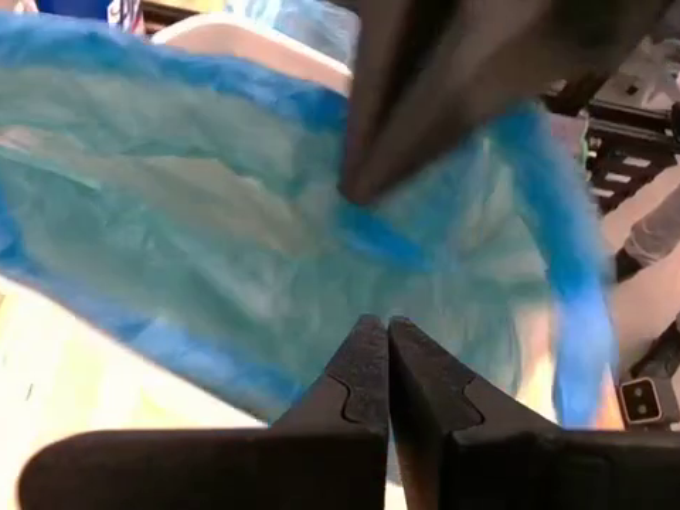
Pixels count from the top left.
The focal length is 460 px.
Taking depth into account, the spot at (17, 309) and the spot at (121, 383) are 4.8 inches apart.
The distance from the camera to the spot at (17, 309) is 16.8 inches.
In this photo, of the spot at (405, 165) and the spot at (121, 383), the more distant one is the spot at (121, 383).
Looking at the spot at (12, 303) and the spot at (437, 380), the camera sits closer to the spot at (437, 380).
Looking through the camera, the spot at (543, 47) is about 3.8 inches away.
